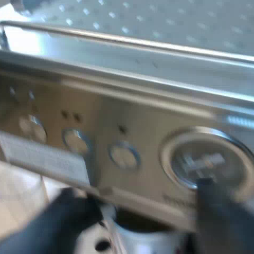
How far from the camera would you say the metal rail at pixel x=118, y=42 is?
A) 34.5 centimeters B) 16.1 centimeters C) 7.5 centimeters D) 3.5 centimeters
B) 16.1 centimeters

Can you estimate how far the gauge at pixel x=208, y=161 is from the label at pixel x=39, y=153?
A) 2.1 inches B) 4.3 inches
B) 4.3 inches

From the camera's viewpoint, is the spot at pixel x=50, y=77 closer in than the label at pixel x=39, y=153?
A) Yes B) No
A) Yes

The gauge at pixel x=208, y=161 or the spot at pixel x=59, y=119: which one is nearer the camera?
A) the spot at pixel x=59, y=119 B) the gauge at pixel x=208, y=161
B) the gauge at pixel x=208, y=161

